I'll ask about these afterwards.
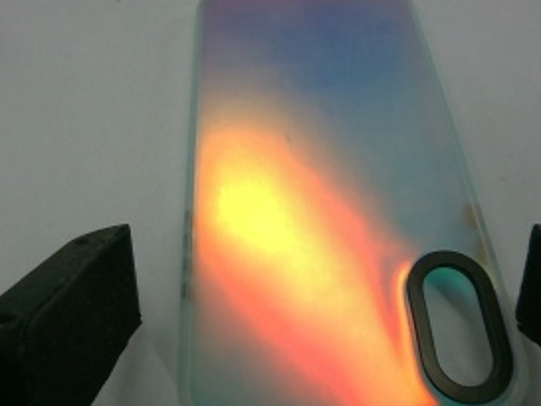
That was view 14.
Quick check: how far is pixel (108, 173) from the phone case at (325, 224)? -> ~67mm
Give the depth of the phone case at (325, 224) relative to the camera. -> ~117mm
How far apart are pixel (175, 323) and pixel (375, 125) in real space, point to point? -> ~83mm
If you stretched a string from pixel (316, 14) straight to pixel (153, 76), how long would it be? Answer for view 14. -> ~64mm
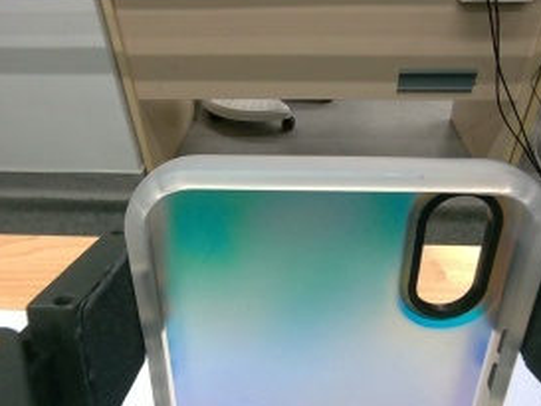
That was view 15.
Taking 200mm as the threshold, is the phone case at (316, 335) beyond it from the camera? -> nope
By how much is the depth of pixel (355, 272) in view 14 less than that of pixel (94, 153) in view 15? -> 1338mm
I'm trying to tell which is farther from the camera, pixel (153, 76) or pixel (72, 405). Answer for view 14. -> pixel (153, 76)
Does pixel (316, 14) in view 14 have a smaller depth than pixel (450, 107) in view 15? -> yep
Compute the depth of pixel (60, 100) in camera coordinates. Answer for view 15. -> ~1337mm
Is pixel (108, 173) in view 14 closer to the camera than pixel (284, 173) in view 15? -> nope
